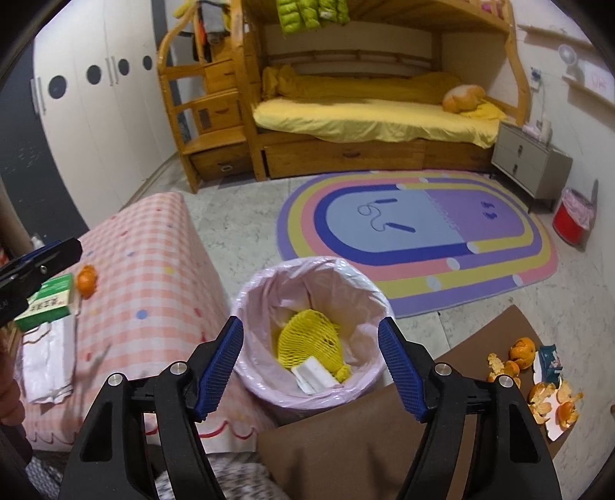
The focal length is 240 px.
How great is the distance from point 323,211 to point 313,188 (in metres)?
0.227

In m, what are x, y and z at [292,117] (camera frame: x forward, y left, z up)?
(1.057, 0.094, 0.743)

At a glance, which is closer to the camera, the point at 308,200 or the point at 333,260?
the point at 333,260

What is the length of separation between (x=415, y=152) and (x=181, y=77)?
5.109 ft

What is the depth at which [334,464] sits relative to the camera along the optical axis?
0.193 metres

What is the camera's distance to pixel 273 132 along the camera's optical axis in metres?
1.108

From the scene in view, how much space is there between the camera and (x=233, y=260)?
880 millimetres

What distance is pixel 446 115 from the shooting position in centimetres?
121.2

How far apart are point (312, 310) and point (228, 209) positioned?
2.845 feet

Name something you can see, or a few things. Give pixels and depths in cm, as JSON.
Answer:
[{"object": "pink-lined bin", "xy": [246, 307], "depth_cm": 39.8}, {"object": "white foam block", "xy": [313, 374], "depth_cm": 44.5}]

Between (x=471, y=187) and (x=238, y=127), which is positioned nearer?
(x=471, y=187)

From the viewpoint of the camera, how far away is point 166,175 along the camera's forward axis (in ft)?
5.576

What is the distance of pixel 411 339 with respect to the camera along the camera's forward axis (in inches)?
23.55

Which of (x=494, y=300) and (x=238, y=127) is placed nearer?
(x=494, y=300)

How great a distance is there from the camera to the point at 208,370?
72 mm

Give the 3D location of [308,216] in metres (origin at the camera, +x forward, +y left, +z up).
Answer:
(1.020, 0.010, 0.195)

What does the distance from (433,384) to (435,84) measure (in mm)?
2694

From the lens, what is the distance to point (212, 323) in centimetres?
33.0
